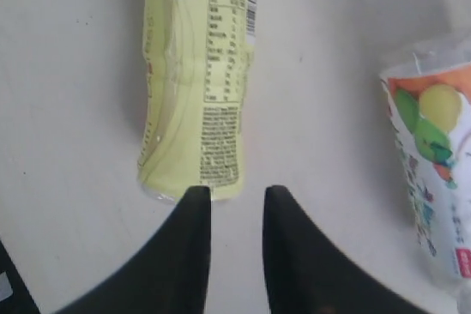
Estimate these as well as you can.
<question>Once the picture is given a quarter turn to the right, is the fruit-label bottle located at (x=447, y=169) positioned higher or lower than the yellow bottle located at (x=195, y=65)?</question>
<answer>Lower</answer>
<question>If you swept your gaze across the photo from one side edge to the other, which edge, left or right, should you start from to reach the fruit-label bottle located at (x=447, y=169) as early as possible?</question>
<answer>Right</answer>
